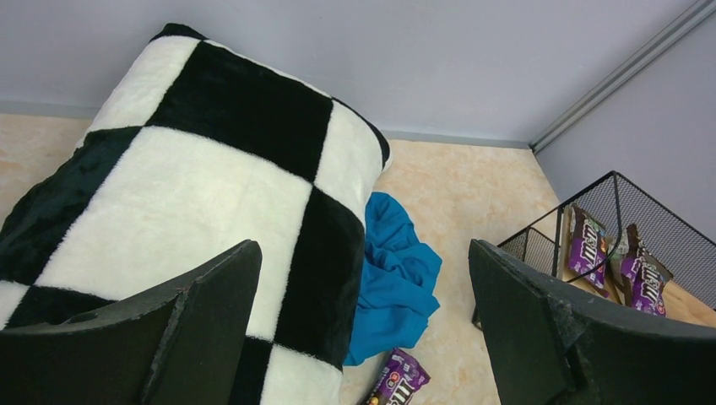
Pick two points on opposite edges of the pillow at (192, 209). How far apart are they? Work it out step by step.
Real span ≈ 28.7 cm
Endpoints: (62, 166), (361, 265)
Span in the image = sqrt((361 - 62)^2 + (265 - 166)^2) = 315 px
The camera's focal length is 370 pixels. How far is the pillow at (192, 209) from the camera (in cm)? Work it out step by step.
Depth = focal length * real span / span in the image = 370 * 28.7 / 315 = 33.7 cm
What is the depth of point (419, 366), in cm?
47.0
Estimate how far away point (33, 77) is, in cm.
46.5
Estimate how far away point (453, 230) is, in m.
0.653
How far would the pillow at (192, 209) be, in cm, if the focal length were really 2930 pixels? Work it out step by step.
Depth = focal length * real span / span in the image = 2930 * 28.7 / 315 = 267.0 cm
